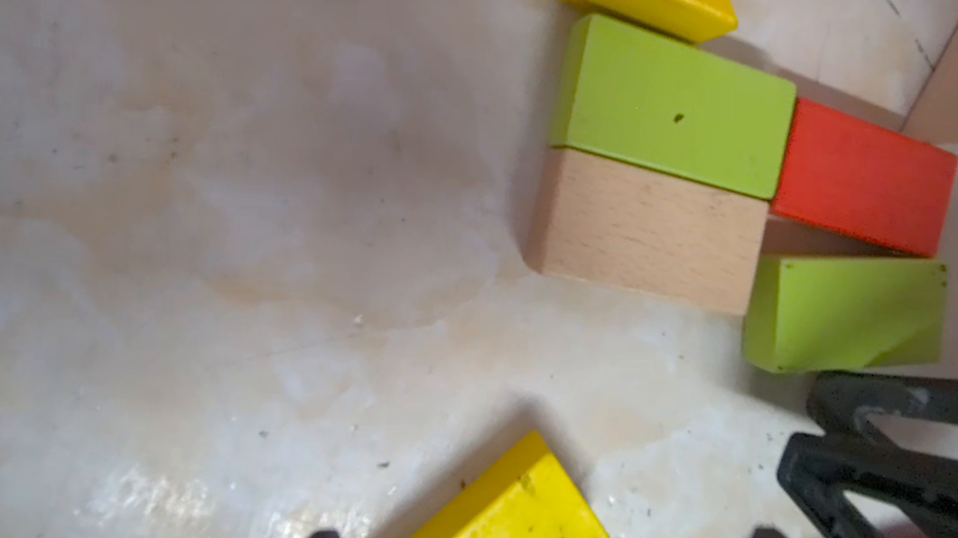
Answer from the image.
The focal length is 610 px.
Q1. Could you tell me the width of the red block @ column 866, row 184?
A1. 2.9 cm

Q2. In the real world, how wide is the tan block @ column 637, row 229?
A2. 2.7 cm

Q3. How much distance separates the camera from the tan block @ column 637, row 229?
A3. 15.0 cm

